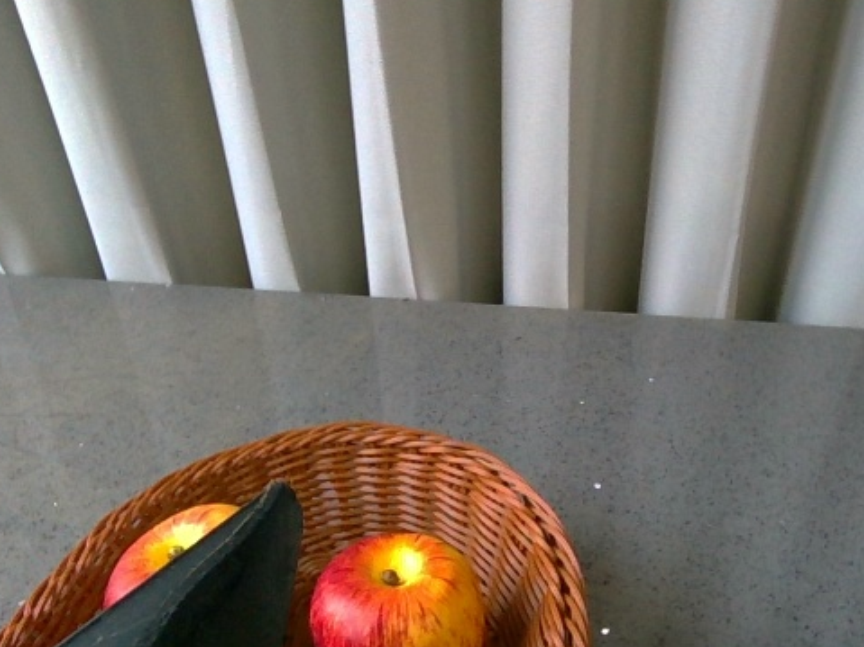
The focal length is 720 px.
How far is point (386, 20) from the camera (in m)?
0.535
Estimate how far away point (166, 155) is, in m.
0.676
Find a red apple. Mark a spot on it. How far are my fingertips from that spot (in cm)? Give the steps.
Where the fingertips would meet: pixel (583, 509), depth ≈ 10.2 cm
Red apple: pixel (395, 620), depth ≈ 28.1 cm
Forward = object depth − fingertip depth = 28.1 − 10.2 = 17.9 cm
Right of the fingertips ≈ -5.8 cm
Down from the fingertips ≈ 8.2 cm
Straight-line distance = √(forward² + right² + down²) = √(17.9² + (-5.8)² + 8.2²) = 20.5 cm
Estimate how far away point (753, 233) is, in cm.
65.4
